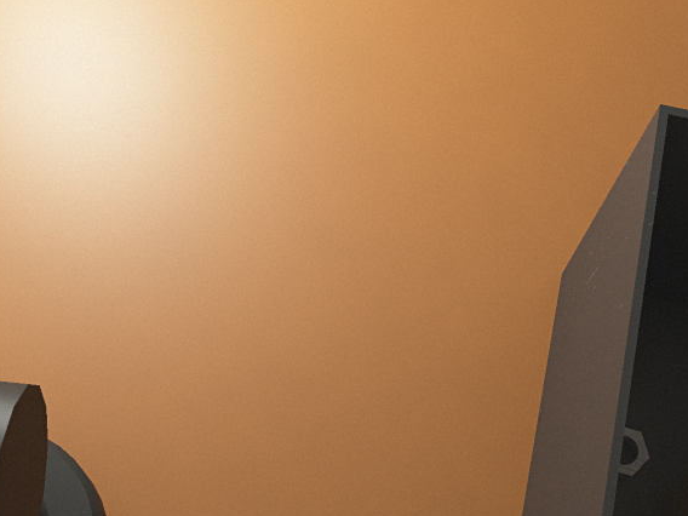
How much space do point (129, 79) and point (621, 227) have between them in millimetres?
351

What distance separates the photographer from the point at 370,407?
0.731 m

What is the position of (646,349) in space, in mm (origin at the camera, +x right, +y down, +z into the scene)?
(177, 53, 746)

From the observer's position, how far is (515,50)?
0.817 meters

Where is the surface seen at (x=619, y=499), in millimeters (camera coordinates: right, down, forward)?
(154, 135, 715)

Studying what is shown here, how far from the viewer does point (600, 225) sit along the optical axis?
2.148 ft

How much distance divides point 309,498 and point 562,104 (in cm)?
29.4

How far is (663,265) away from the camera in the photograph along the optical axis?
2.330 ft

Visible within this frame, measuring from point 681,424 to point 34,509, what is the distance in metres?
0.374

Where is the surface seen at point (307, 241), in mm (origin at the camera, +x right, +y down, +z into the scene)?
(-22, -10, 765)

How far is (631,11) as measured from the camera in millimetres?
830

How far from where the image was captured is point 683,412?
734 mm

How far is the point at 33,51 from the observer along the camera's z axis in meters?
0.804

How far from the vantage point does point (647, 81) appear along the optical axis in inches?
31.98

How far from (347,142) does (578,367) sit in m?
0.234

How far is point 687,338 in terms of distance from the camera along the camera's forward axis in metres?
0.750
